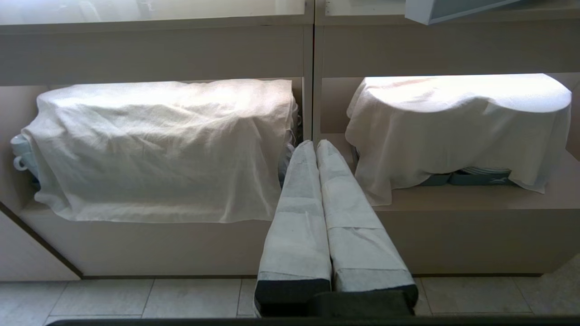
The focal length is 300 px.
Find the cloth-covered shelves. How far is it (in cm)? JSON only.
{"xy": [153, 144], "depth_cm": 79.5}
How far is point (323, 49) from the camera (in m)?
0.51
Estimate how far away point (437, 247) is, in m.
0.95
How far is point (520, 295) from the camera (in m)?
1.05
